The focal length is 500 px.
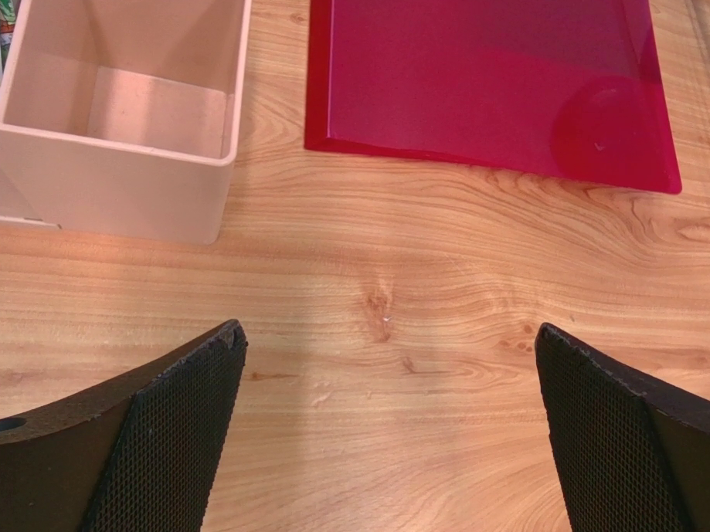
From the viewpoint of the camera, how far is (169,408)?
0.332 feet

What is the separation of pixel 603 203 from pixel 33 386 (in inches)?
13.02

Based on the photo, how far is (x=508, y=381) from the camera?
0.271 metres

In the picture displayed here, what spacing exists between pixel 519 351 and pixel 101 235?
21.9cm

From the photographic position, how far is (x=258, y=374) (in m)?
0.233

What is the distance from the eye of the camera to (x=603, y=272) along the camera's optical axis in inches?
12.24

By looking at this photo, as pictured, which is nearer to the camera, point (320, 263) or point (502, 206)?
point (320, 263)

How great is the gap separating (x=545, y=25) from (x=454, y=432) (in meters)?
0.265

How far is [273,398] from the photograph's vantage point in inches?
9.12

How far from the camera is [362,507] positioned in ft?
0.758

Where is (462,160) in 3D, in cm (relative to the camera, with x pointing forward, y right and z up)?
(28.1, 6.1, 6.0)

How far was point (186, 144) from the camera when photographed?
9.74 inches

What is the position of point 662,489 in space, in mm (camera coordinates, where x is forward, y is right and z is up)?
(75, 49, -35)

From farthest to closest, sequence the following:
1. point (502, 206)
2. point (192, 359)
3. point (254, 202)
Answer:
1. point (502, 206)
2. point (254, 202)
3. point (192, 359)

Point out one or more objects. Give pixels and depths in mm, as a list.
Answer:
- peach box [123,117]: 242 mm

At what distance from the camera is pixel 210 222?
0.209 meters

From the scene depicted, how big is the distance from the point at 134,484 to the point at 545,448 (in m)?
0.237
